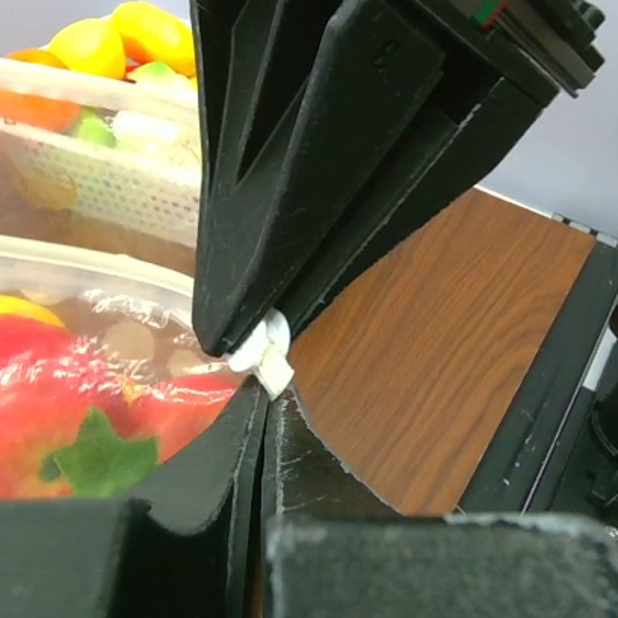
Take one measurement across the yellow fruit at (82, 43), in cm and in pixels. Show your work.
True size ≈ 6.0 cm
Endpoints: (53, 37), (124, 52)
Size in pixels = √((124 - 53)² + (52 - 37)²) = 73 px
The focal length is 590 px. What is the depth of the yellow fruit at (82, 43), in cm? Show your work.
Depth = focal length · true size / size in pixels = 590 · 6.0 / 73 = 48.5 cm
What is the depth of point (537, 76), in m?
0.12
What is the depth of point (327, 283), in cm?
13.4
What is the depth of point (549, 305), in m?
0.51
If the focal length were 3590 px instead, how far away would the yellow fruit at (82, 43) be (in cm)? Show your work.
Depth = focal length · true size / size in pixels = 3590 · 6.0 / 73 = 295.1 cm
